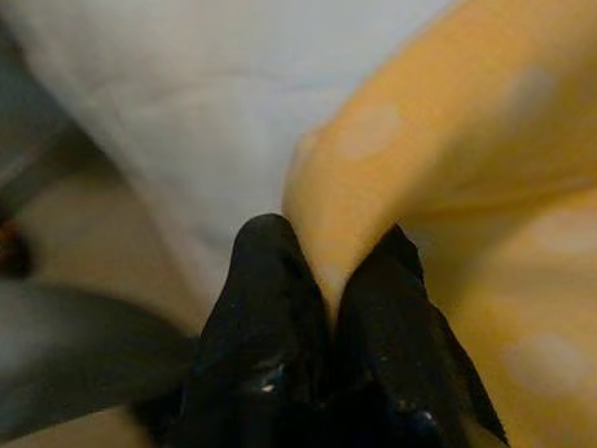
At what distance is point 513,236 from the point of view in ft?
0.327

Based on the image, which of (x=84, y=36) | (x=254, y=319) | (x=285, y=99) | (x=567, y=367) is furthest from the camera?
(x=84, y=36)

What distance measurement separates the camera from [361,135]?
2.80 inches

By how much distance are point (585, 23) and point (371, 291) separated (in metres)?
0.051

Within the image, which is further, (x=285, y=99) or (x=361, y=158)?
(x=285, y=99)

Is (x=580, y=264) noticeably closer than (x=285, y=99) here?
Yes

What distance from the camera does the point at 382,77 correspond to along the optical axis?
0.077 meters

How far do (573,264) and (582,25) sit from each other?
0.137 ft

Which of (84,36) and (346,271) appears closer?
(346,271)

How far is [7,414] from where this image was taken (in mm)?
312

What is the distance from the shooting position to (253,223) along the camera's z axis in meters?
0.075

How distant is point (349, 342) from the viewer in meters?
0.065

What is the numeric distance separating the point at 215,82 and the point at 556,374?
0.595ft

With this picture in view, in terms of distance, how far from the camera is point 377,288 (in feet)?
0.221

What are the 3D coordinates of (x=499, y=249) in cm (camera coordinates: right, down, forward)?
(3.7, 0.5, 9.9)

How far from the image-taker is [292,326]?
0.062m

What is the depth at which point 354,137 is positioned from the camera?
71 mm

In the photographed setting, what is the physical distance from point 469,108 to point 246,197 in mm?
141

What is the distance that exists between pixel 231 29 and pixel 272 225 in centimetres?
18.3

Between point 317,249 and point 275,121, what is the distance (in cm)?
13.9

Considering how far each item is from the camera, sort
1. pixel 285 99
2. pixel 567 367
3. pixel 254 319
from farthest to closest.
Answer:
pixel 285 99 > pixel 567 367 > pixel 254 319

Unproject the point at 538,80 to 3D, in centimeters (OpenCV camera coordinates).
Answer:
(3.4, -2.1, 7.6)

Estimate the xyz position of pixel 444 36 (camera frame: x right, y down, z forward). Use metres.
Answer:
(0.022, -0.028, 0.077)
